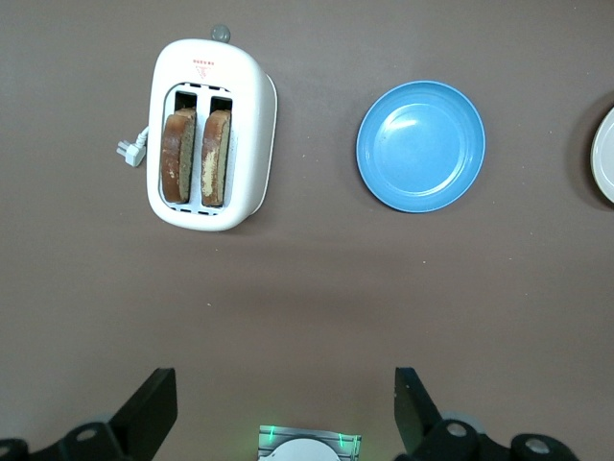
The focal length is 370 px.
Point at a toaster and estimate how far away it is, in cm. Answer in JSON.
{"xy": [251, 134], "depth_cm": 43.7}
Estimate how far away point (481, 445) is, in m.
0.099
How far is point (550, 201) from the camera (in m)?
0.608
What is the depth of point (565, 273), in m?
0.634
